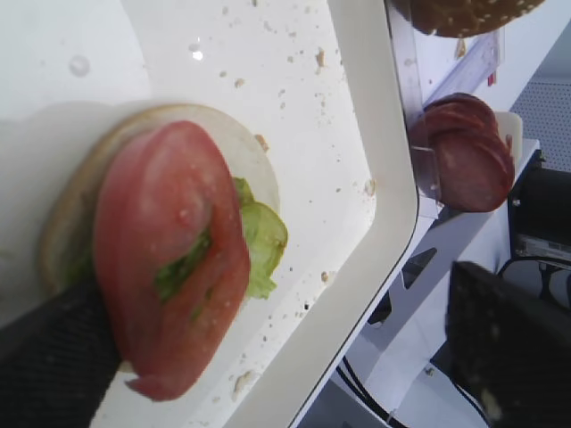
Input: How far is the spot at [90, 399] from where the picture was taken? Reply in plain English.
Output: In this image, the depth of the spot at [90, 399] is roughly 100 millimeters.
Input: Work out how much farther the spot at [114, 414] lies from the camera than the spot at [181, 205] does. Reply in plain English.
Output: Relative to the spot at [181, 205], the spot at [114, 414] is further back by 48 millimeters.
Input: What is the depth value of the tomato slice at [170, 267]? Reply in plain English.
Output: Along the camera's viewing axis, the tomato slice at [170, 267] is 116 millimeters out.
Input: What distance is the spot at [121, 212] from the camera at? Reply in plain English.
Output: In this image, the depth of the spot at [121, 212] is roughly 106 millimeters.
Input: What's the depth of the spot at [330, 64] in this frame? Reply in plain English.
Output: In camera coordinates, the spot at [330, 64] has a depth of 214 millimeters.
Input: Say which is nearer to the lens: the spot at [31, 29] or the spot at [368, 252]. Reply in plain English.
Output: Between the spot at [368, 252] and the spot at [31, 29], the nearer to the camera turns out to be the spot at [31, 29].
